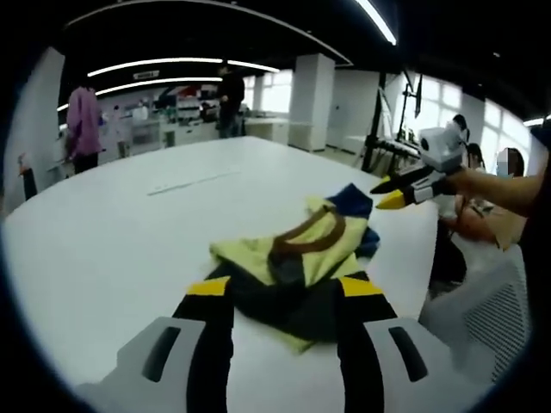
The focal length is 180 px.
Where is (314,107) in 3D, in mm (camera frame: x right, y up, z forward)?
(753, 2305, 3955)

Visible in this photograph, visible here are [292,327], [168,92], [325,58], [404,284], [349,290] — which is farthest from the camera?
[168,92]

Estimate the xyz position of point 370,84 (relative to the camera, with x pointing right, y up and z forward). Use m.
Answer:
(2.320, 3.137, 3.724)

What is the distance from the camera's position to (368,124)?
13.554 ft

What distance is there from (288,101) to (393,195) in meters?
5.31

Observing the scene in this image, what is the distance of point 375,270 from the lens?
0.792 ft

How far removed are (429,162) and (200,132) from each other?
2402 mm

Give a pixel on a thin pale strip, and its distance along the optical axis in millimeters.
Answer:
(182, 180), 471 millimeters

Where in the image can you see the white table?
(112, 232)

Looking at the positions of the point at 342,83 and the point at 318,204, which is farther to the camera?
the point at 342,83

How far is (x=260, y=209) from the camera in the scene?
0.37 m

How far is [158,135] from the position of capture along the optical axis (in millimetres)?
1700

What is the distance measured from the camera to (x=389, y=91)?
3.53m

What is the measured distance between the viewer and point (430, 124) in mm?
2964

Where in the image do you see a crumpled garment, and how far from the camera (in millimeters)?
(297,258), 238 millimeters

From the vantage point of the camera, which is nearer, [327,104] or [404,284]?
[404,284]

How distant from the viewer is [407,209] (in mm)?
436

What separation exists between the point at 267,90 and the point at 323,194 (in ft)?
19.26

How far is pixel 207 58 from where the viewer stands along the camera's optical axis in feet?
11.25

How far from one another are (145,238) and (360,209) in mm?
398
